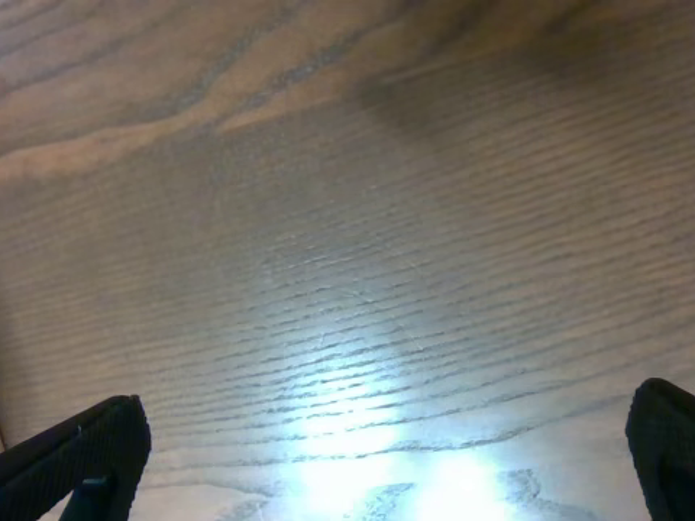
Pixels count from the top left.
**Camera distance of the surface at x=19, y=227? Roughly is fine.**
Roughly 25 cm.

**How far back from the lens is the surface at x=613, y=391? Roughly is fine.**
I'd estimate 19 cm.

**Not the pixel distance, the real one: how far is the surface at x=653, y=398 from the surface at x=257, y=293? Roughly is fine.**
Close to 18 cm.

